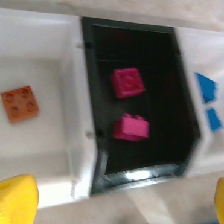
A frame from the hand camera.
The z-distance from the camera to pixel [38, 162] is 26.6 cm.
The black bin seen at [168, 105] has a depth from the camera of 29.3 cm.
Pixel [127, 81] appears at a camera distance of 31.0 cm.
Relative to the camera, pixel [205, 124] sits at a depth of 26.0 cm.
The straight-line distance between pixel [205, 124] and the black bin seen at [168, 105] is 5.2 cm.
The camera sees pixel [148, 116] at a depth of 32.7 cm.
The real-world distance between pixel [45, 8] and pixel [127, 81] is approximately 15.1 cm.
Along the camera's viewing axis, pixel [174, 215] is 30.4 cm out.
